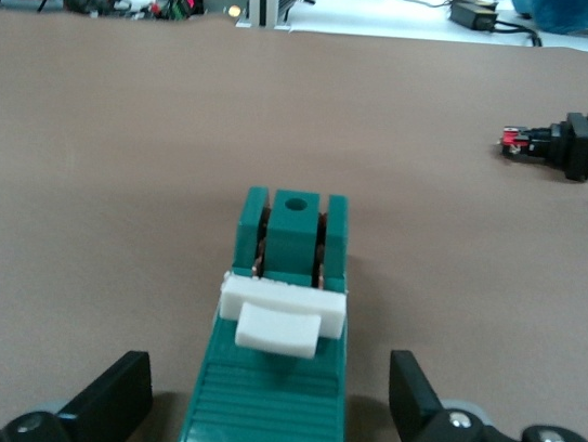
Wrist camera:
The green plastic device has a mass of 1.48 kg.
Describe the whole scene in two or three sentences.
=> A ridged green plastic device with a white crosspiece and copper-coloured metal strips rests on a plain brown surface, between two black gripper fingers. A small black part with red bits lies to the right. Along the top edge are some electronic parts, cables and a white surface.
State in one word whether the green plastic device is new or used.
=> Unknown
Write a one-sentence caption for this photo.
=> A green plastic device with a white crosspiece sits on a brown surface in front of a gripper.
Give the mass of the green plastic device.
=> 1.48 kg
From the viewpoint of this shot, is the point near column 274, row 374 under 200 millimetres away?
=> Yes.
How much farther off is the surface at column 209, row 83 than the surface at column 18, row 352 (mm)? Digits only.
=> 260
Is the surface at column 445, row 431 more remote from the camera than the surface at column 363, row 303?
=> No.
